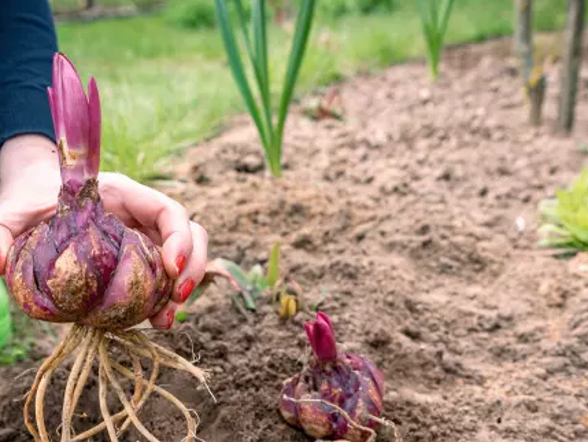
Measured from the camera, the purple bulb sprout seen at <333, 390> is 21.0 inches away.
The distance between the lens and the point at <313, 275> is 28.8 inches.
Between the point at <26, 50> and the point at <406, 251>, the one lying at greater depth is the point at <406, 251>.
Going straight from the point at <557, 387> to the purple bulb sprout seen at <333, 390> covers 7.5 inches.
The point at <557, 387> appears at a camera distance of 24.5 inches.
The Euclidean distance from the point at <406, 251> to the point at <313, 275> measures 4.4 inches.
